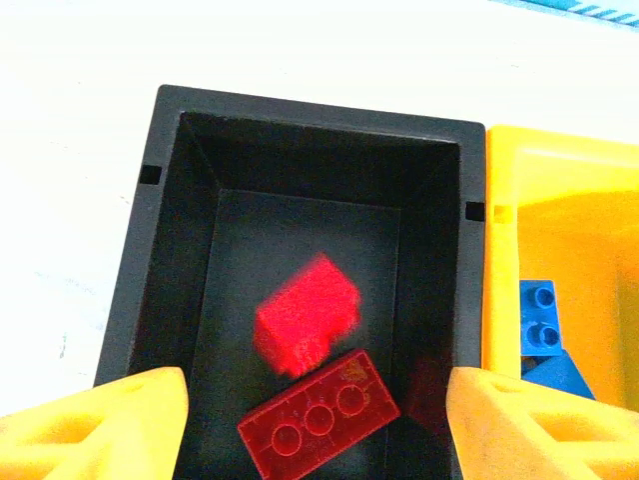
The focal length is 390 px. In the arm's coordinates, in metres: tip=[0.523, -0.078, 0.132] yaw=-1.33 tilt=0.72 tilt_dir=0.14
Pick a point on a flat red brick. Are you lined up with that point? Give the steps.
Flat red brick: pixel (319, 421)
Going straight down, the gripper lands at: (297, 368)
Error right in the picture ≈ 0.009 m
Error up in the picture ≈ -0.020 m
Picture right, in the arm's axes = (cos(yaw), sin(yaw)) = (cos(-1.33), sin(-1.33)) = (0.238, -0.971)
Picture up, in the arm's axes = (-sin(yaw), cos(yaw)) = (0.971, 0.238)
Move = error right × picture right + error up × picture up = 0.009 × (0.238, -0.971) + (-0.020) × (0.971, 0.238) = (-0.017, -0.013) m
Target = tip + move = (0.523, -0.078) + (-0.017, -0.013) = (0.506, -0.091) m
Length of the move = √((-0.017)² + (-0.013)²) = 0.021 m
Lined up (within 0.02 m)? 0.021 ≥ 0.02, so no
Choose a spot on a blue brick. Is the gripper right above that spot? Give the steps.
Blue brick: pixel (539, 318)
Going straight down, the gripper lands at: (297, 368)
Error right in the picture ≈ 0.102 m
Error up in the picture ≈ 0.020 m
Picture right, in the arm's axes = (cos(yaw), sin(yaw)) = (cos(-1.33), sin(-1.33)) = (0.238, -0.971)
Picture up, in the arm's axes = (-sin(yaw), cos(yaw)) = (0.971, 0.238)
Move = error right × picture right + error up × picture up = 0.102 × (0.238, -0.971) + 0.020 × (0.971, 0.238) = (0.044, -0.094) m
Target = tip + move = (0.523, -0.078) + (0.044, -0.094) = (0.567, -0.172) m
Length of the move = √(0.044² + (-0.094)²) = 0.104 m
Lined up (within 0.02 m)? 0.104 ≥ 0.02, so no
